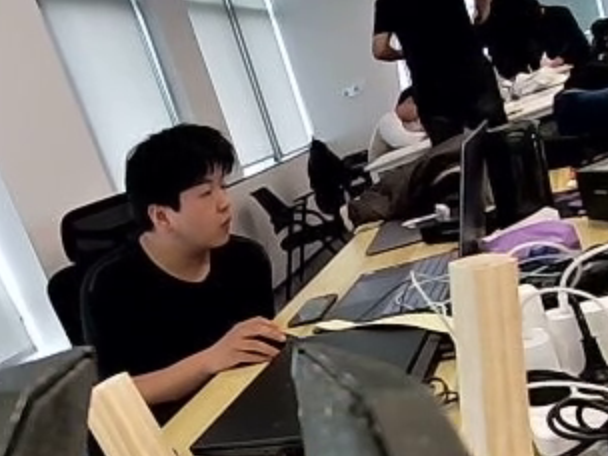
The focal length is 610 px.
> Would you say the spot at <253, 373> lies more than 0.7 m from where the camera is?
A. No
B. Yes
B
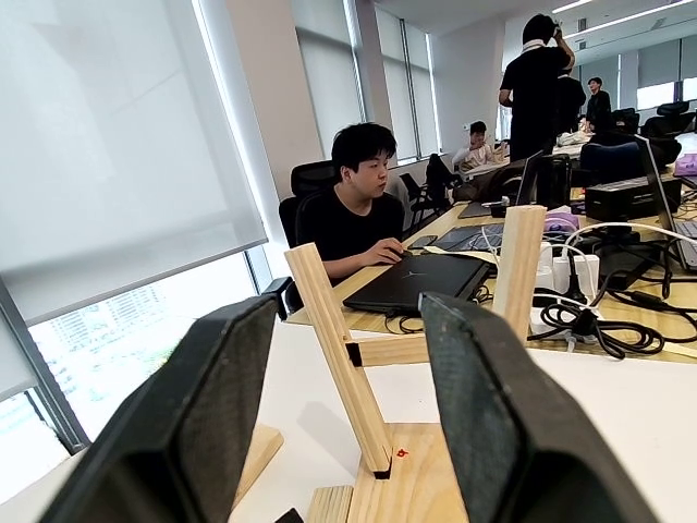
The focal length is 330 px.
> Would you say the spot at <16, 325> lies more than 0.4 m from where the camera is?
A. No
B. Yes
B
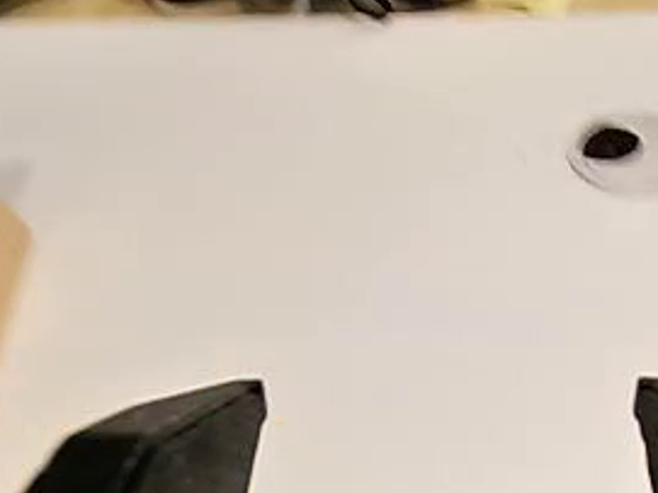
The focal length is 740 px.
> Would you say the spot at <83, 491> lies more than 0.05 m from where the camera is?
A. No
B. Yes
B
